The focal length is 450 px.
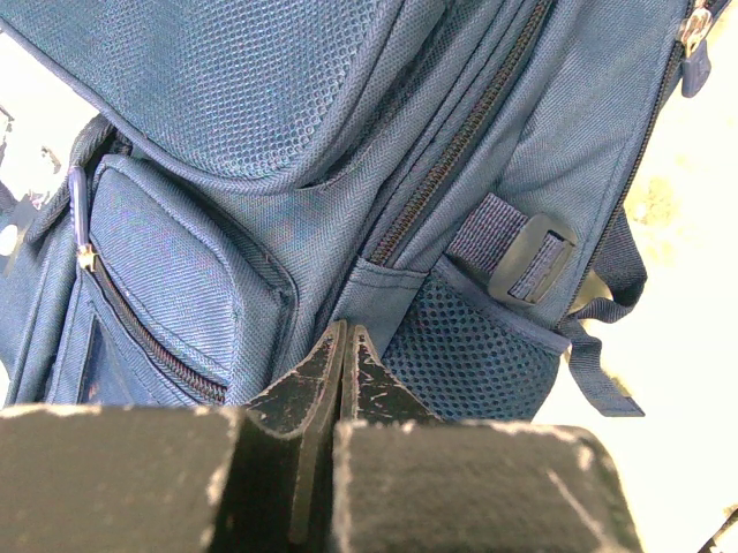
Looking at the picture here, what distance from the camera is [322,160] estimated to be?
0.118 m

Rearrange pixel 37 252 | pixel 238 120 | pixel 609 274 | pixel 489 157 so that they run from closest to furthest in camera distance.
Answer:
pixel 238 120, pixel 489 157, pixel 37 252, pixel 609 274

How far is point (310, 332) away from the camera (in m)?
0.142

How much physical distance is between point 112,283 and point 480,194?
13.9 centimetres

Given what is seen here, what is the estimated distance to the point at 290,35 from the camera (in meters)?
0.117

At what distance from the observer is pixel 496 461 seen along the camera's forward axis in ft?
0.104

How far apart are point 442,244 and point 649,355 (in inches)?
6.97

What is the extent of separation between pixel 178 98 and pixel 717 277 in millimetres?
278

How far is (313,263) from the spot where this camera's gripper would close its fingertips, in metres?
0.028

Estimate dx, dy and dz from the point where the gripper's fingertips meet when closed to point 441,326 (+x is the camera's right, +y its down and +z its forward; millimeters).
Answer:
(32, -1, 12)

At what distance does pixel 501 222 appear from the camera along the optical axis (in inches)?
6.16

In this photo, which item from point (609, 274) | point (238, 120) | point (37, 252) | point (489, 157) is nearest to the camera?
point (238, 120)

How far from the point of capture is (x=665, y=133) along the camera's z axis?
0.248 metres

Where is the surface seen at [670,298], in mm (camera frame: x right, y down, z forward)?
(171, 11, 251)

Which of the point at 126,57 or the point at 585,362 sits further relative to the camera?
the point at 585,362

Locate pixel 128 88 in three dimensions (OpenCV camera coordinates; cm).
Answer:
(-7.4, -5.9, 13.8)

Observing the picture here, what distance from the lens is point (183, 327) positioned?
5.97 inches

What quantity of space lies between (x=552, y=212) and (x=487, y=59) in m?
0.062

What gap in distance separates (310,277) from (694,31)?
16.2cm

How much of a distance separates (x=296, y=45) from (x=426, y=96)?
37mm

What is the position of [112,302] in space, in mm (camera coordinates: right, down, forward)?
(-97, 9, 170)

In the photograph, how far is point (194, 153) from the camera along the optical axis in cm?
12.9

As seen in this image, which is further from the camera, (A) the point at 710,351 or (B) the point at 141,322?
(A) the point at 710,351

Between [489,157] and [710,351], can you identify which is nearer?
[489,157]

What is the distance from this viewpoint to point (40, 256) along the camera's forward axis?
20.0cm

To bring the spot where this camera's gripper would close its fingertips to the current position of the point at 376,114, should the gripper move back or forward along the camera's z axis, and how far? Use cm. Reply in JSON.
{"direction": "back", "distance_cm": 2.5}

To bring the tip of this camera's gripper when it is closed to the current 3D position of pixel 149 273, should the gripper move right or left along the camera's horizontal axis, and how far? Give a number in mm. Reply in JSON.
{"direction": "left", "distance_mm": 71}
